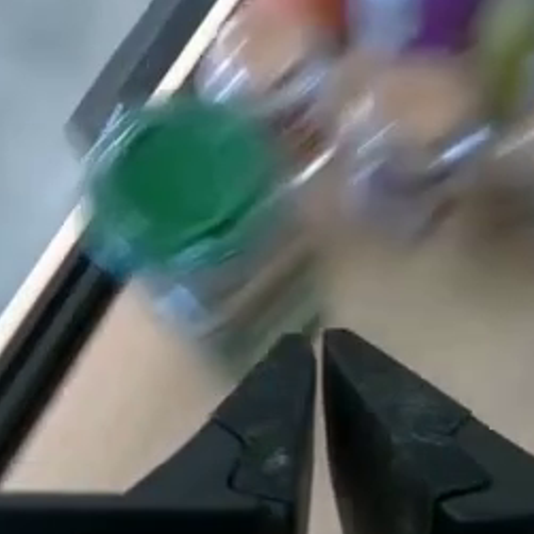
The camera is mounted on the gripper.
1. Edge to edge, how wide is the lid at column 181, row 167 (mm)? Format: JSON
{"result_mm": 41}
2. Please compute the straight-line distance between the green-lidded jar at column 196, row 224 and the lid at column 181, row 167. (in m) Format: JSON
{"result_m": 0.013}
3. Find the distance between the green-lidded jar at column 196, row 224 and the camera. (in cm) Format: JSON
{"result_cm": 14.5}
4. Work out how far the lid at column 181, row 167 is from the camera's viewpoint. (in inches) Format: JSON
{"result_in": 5.8}
